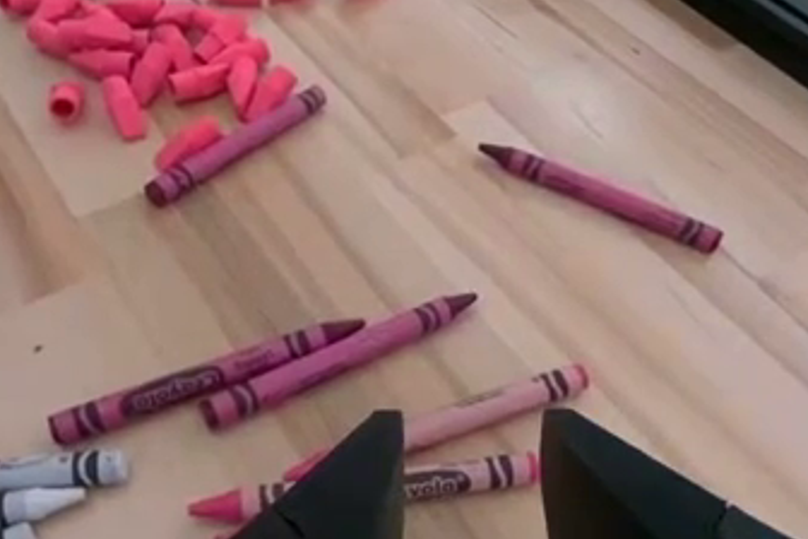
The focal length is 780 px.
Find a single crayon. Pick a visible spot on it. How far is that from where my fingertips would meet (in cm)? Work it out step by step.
Where the fingertips would meet: at (484, 436), depth ~ 10.9 cm
Single crayon: at (607, 196), depth ~ 27.7 cm
Forward = object depth - fingertip depth = 27.7 - 10.9 = 16.8 cm
Right of the fingertips ~ 6.0 cm
Down from the fingertips ~ -5.7 cm
Total distance = sqrt(forward**2 + right**2 + down**2) = sqrt(16.8**2 + 6.0**2 + (-5.7)**2) = 18.7 cm
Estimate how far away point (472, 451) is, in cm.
21.7
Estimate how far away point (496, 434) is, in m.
0.221
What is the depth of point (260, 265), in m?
0.250
